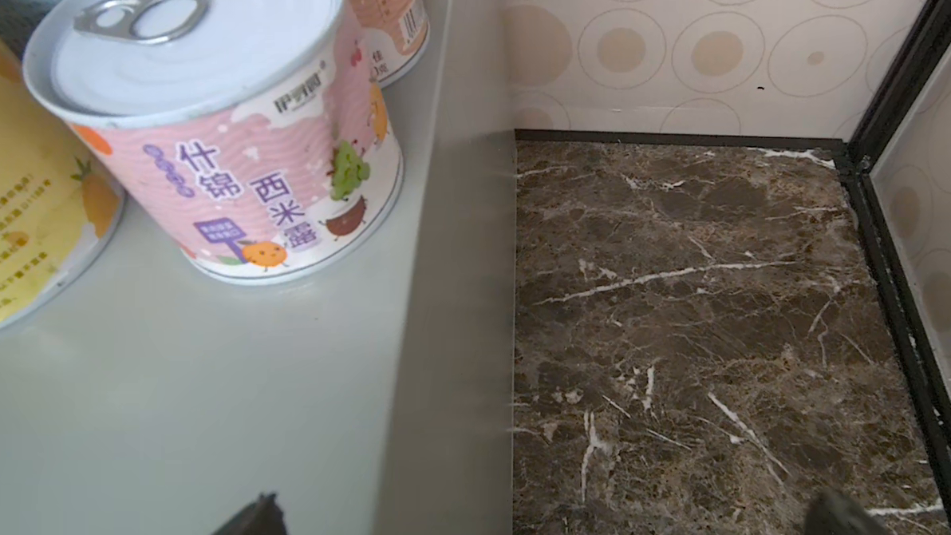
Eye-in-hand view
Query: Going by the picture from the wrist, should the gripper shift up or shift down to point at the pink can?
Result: Up
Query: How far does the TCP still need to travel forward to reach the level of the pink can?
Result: 0.054 metres
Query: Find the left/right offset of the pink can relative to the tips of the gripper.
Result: Left 0.071 metres
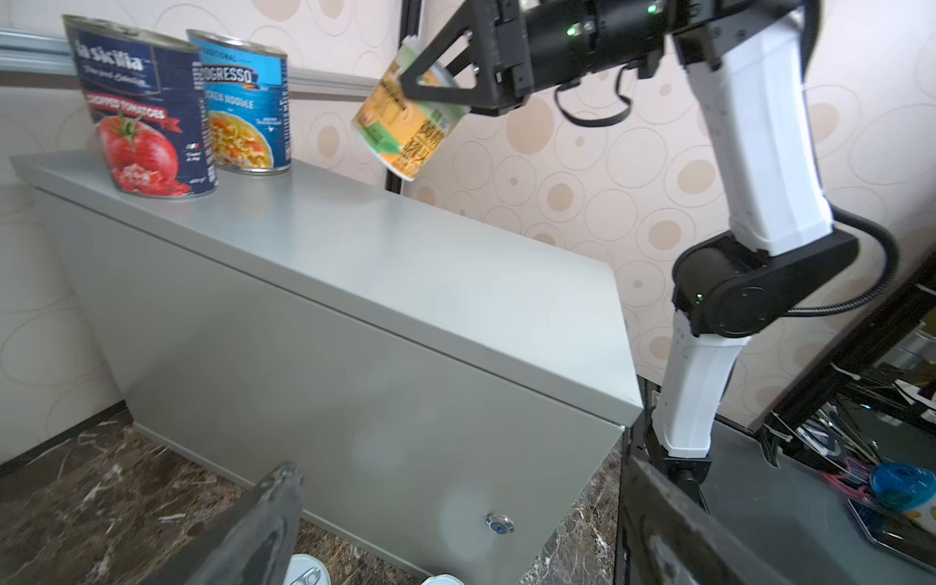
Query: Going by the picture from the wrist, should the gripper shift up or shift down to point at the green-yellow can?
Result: Up
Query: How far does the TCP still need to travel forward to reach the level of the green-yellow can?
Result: 0.249 metres
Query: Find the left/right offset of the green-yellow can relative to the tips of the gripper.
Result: Left 0.042 metres
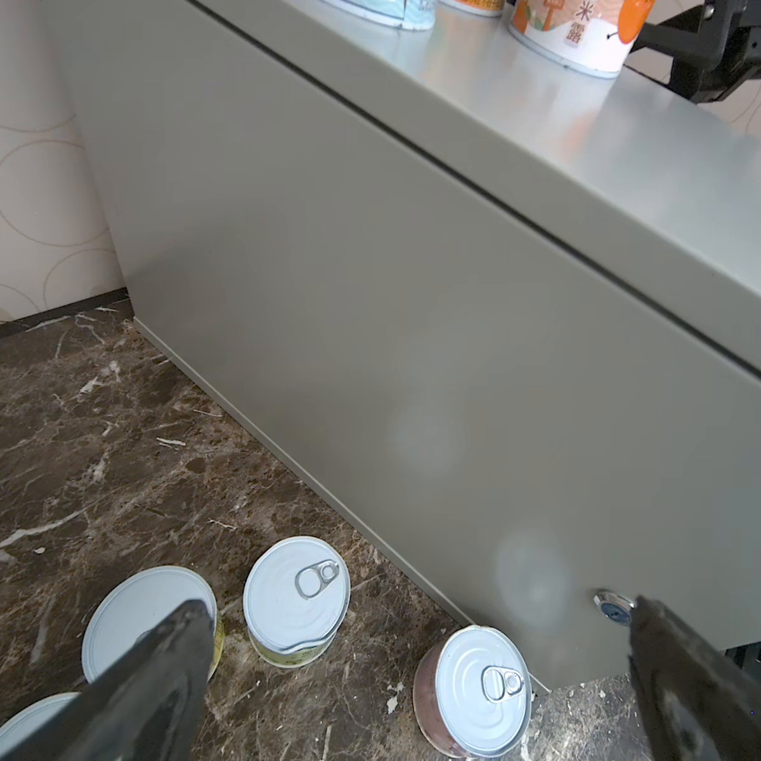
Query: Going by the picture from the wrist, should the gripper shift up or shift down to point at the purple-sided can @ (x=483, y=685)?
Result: Down
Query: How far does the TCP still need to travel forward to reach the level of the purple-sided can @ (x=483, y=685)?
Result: 0.122 metres
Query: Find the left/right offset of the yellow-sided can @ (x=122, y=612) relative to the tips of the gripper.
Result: Left 0.192 metres
